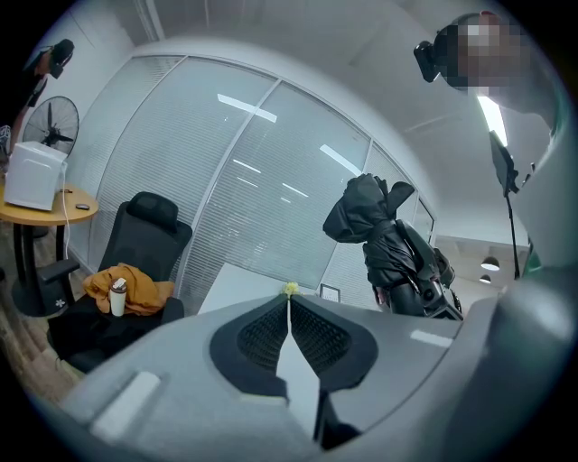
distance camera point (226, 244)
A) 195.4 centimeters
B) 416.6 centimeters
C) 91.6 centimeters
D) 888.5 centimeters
C
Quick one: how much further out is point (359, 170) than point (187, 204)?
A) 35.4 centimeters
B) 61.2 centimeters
A
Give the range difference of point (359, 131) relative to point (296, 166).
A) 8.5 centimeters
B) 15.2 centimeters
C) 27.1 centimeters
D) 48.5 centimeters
B
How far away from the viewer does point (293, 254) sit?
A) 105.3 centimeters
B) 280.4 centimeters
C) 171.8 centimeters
A
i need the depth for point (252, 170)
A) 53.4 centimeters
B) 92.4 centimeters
B
